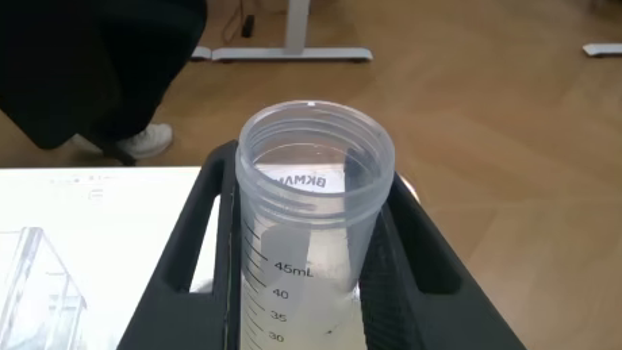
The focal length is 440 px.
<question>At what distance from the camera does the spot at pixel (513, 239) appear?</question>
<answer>Relative to the camera, the spot at pixel (513, 239) sits at a depth of 3.8 feet.</answer>
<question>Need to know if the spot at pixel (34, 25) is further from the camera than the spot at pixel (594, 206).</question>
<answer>no</answer>
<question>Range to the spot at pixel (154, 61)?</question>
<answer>From where the picture was taken, the spot at pixel (154, 61) is about 3.0 feet away.</answer>
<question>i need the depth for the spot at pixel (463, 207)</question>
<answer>The spot at pixel (463, 207) appears at a camera distance of 4.0 feet.</answer>
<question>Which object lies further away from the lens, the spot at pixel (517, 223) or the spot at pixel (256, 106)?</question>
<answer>Of the spot at pixel (517, 223) and the spot at pixel (256, 106), the more distant from the viewpoint is the spot at pixel (256, 106).</answer>
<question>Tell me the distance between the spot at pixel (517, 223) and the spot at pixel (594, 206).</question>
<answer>A string stretched from the spot at pixel (517, 223) to the spot at pixel (594, 206) would measure 0.8 feet.</answer>
